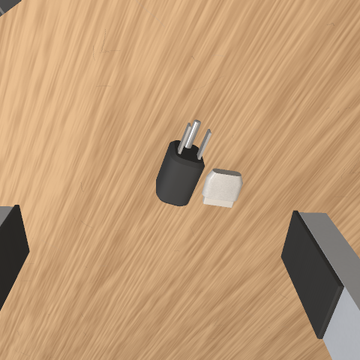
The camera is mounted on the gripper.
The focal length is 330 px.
sensor-to-plug at pixel (222,187) distance - 234 mm
sensor-to-charger at pixel (182,167) distance - 198 mm
the surface at (241,179) distance from lens - 233 mm
range to the surface at (238,327) - 328 mm
